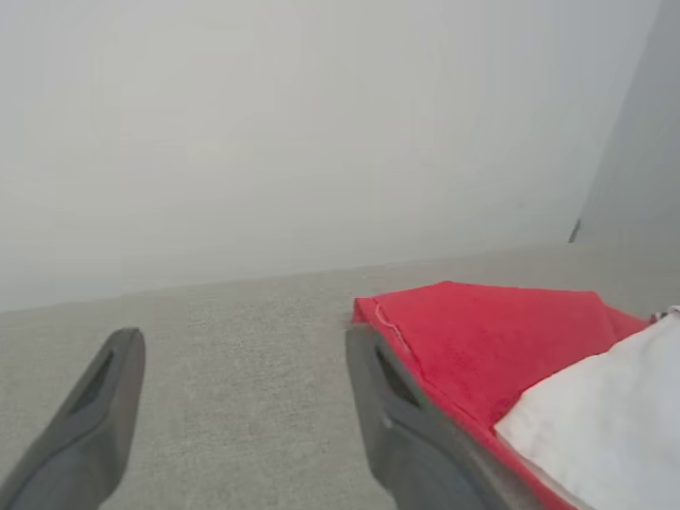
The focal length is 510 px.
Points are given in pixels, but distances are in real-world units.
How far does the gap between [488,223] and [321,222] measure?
0.227 metres

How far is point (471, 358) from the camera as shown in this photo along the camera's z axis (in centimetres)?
31.7

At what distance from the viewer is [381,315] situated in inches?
13.08

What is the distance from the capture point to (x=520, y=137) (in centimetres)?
63.9

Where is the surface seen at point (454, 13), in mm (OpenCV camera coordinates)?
(114, -245, 535)

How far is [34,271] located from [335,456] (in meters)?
0.410

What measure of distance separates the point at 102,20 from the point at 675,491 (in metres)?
0.499

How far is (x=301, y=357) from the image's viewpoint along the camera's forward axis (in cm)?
32.5

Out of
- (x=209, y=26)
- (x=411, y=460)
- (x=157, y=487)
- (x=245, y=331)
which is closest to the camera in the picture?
(x=411, y=460)

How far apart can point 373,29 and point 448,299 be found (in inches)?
11.99

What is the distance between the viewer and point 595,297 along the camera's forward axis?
14.32 inches

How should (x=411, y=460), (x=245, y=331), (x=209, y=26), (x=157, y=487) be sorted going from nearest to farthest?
(x=411, y=460) < (x=157, y=487) < (x=245, y=331) < (x=209, y=26)

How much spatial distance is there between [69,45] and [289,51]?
0.669 feet

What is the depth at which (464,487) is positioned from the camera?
6.9 cm

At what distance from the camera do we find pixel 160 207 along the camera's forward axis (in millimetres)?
515

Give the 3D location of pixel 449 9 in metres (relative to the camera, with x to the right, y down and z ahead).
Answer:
(0.108, -0.247, 0.531)

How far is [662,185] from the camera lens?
74.0 cm

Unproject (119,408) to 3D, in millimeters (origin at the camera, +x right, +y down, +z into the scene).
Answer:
(-37, 26, 81)

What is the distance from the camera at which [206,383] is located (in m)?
0.300

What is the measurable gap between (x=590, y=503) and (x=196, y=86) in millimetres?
436

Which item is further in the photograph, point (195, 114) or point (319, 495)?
point (195, 114)

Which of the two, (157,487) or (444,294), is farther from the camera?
(444,294)

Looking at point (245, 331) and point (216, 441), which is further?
point (245, 331)
